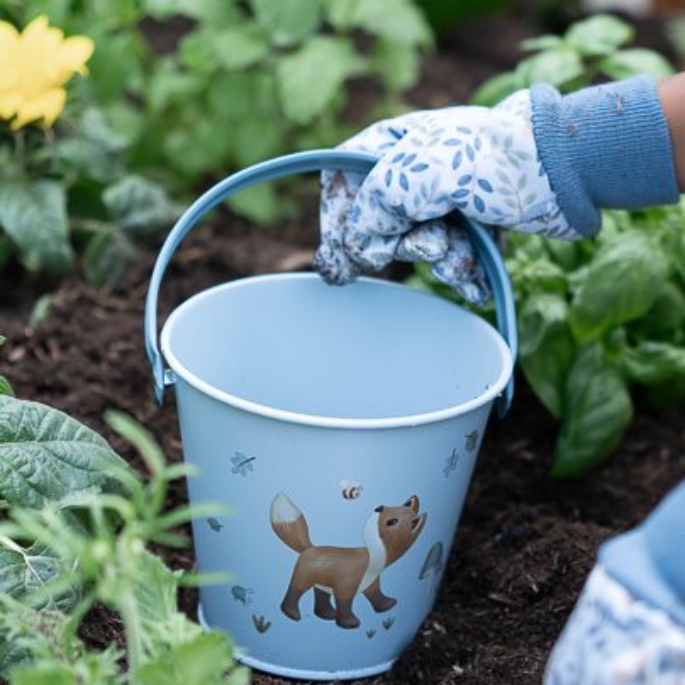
Operator: Tell me the distance between the camera and the leaf pattern gardening glove at (x=495, y=178). Measure in centimeters. A rough figure will do.
Robot: 90 centimeters
Operator: Tell me how far into the scene the metal bucket rim at (x=334, y=421) sits, measured from the camera. Measure in centimeters. A rough figure will do.
Robot: 85 centimeters
Operator: How far back from the lens is the blue metal bucket at (x=328, y=446) in centimeters? A rough figure will do.
Robot: 86 centimeters
Operator: Estimate the camera's range to the spot at (x=546, y=536). Measure in centimeters. A rough figure will do.
Robot: 100 centimeters
Operator: What's the length of the vector from the metal bucket rim at (x=334, y=421) to the bucket handle at (x=294, y=168) in centimeters? A rough figure will do.
Robot: 12 centimeters
Operator: Where along the depth axis is the bucket handle at (x=294, y=168), counting from the camera in centimeters? A rough figure will do.
Robot: 91 centimeters
Operator: Tell me the distance between the camera and the spot at (x=260, y=602). Measure in centimeters. A rough figure will do.
Robot: 92 centimeters
